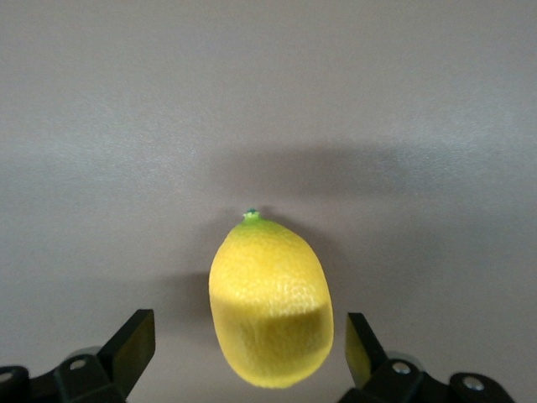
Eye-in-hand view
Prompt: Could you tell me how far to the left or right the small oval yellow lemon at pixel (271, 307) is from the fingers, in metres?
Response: 0.010 metres right

